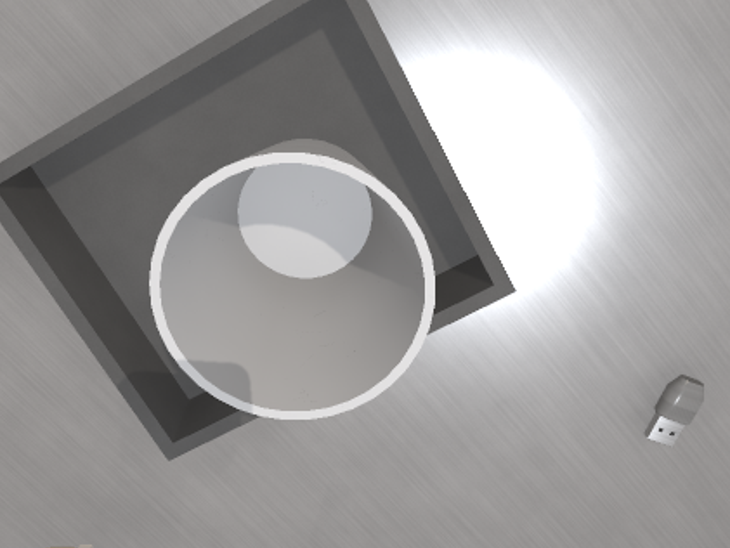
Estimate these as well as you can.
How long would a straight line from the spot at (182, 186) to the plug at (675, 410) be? It's about 8.7 inches.
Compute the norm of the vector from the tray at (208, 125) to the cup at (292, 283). I get 2.7 inches.
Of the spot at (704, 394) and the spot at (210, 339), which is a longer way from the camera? I think the spot at (704, 394).
